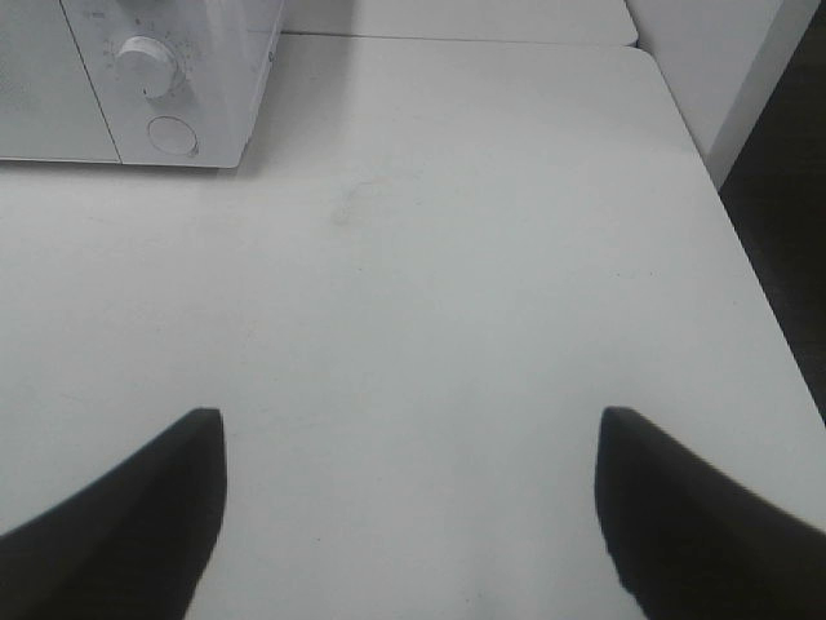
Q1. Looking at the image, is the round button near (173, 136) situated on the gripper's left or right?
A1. Relative to the gripper, the round button near (173, 136) is on the left.

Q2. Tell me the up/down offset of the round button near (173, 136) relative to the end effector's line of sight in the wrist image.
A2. The TCP, moving up or down in the tool frame to center on the round button near (173, 136), needs to go 0.2 cm up.

